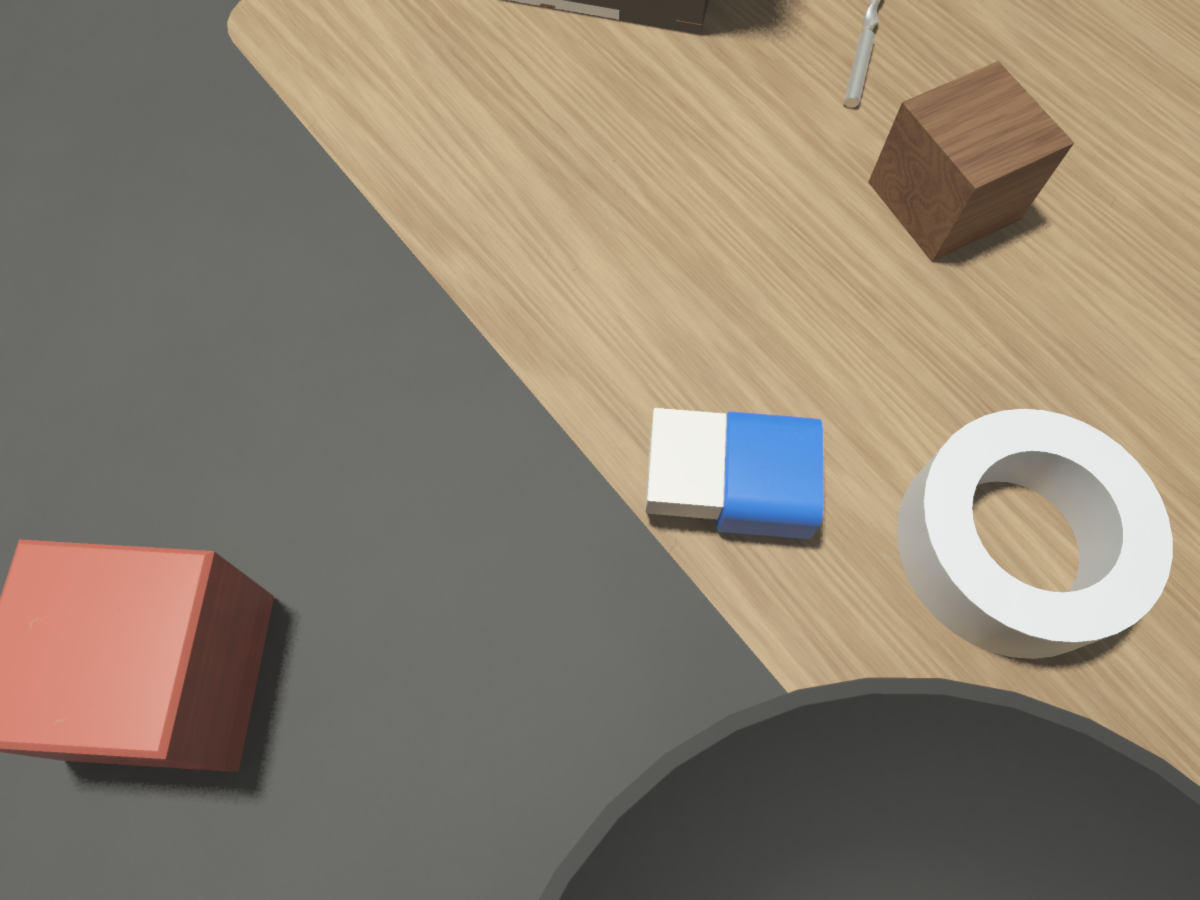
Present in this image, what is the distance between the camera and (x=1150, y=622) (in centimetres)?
20.5

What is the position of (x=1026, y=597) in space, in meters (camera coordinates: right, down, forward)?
(0.088, 0.031, 0.187)

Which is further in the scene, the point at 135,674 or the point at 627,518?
the point at 627,518

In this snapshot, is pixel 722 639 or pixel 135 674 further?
pixel 722 639

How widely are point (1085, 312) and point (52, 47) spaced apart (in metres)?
0.304

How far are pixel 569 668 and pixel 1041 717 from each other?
0.309 ft

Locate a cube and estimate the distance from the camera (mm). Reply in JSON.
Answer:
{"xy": [967, 159], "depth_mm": 218}

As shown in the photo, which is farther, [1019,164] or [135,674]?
[1019,164]

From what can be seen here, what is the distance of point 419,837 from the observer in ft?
0.610

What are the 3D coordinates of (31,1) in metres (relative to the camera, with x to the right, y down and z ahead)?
(-0.174, -0.138, 0.277)

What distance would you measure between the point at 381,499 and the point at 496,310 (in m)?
0.058

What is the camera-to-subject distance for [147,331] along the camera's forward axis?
9.13 inches

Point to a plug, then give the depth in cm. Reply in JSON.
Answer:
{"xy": [738, 471], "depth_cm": 19.9}

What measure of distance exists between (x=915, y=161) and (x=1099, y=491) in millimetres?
93

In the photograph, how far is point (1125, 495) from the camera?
19.6 cm

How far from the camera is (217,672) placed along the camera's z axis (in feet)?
0.578

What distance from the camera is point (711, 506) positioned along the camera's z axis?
198 mm

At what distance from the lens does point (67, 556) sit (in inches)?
6.69

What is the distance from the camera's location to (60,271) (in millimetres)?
239
